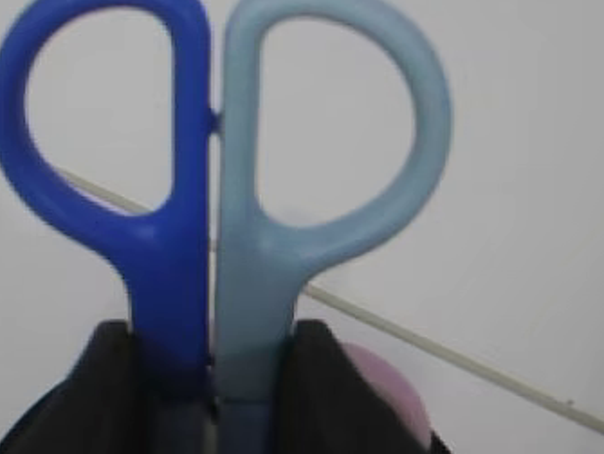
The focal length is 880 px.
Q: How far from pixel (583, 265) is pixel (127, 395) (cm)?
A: Somewhere around 24.3 cm.
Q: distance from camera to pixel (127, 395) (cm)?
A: About 9.6 cm.
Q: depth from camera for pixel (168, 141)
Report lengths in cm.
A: About 32.0 cm from the camera.
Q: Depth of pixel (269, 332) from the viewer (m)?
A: Approximately 0.111 m.
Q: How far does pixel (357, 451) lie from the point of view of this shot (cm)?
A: 8.7 cm.
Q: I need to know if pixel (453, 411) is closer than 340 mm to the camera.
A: Yep
